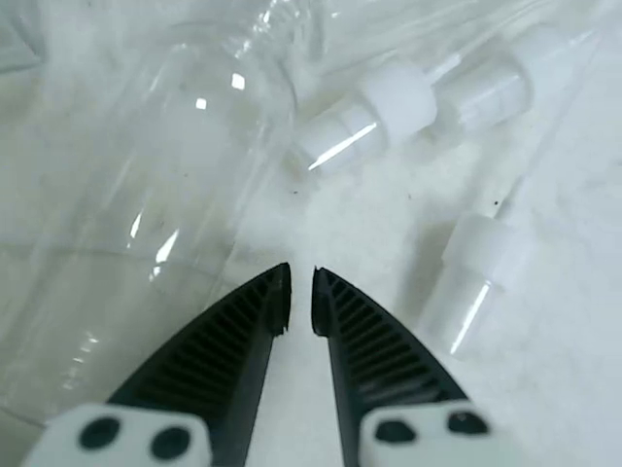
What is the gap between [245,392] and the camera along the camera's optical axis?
0.299 ft

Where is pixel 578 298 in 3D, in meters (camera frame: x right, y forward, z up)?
(0.093, 0.160, -0.023)

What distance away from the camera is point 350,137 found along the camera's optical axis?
0.416 ft

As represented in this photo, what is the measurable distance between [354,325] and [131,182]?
80 millimetres

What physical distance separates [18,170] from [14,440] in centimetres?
7.8

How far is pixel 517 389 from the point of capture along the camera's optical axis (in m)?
0.15

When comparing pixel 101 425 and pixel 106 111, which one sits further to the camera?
pixel 106 111

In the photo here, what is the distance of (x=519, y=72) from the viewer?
134mm

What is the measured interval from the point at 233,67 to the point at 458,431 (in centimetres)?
11.9

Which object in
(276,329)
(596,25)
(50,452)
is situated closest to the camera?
(50,452)

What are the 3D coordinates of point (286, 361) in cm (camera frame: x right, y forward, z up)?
(-1.1, 14.1, -4.1)

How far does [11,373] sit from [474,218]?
14.6 centimetres

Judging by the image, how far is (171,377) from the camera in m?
0.09

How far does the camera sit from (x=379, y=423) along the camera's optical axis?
0.08 meters

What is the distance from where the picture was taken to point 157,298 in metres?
0.13

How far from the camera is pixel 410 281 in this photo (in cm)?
14.9

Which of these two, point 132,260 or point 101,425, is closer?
point 101,425
